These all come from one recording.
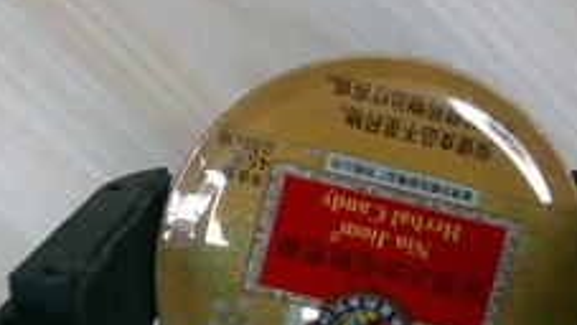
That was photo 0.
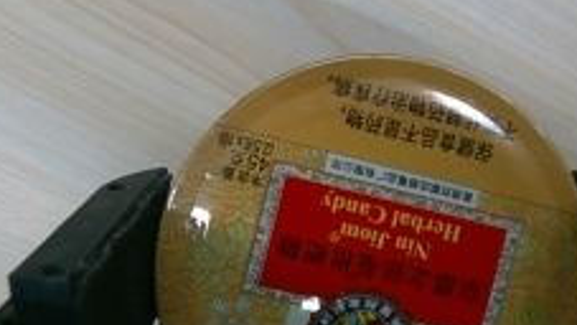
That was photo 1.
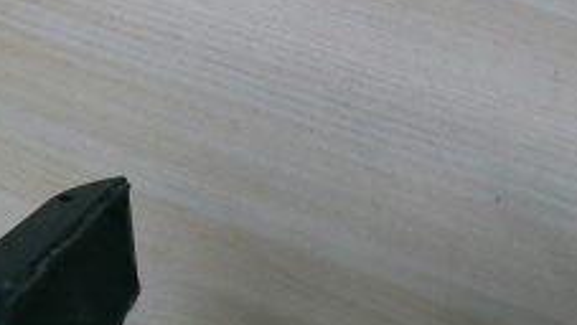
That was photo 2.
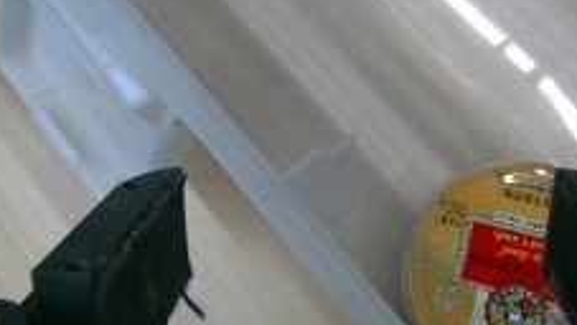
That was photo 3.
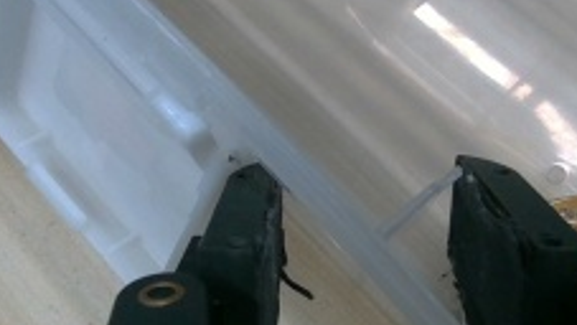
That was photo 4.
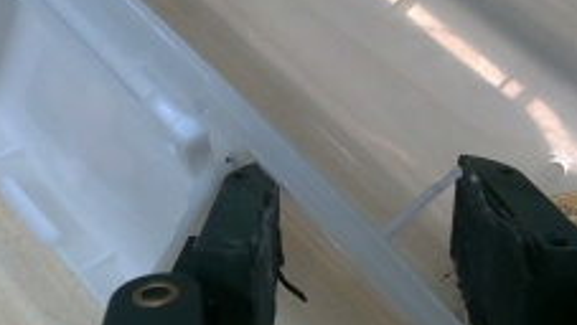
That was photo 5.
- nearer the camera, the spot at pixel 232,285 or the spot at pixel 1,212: The spot at pixel 232,285
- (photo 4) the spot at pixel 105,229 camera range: 185 mm
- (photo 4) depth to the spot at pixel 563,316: 73 mm
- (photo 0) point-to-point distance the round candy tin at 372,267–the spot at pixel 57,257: 40 mm
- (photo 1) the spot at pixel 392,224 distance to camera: 76 mm
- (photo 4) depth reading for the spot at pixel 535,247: 73 mm
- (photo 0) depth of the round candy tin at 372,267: 76 mm
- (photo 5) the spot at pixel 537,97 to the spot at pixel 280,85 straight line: 87 mm
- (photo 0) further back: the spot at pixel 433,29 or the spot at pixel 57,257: The spot at pixel 433,29
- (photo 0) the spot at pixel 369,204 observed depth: 76 mm
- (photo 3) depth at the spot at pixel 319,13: 213 mm
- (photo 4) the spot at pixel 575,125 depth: 178 mm
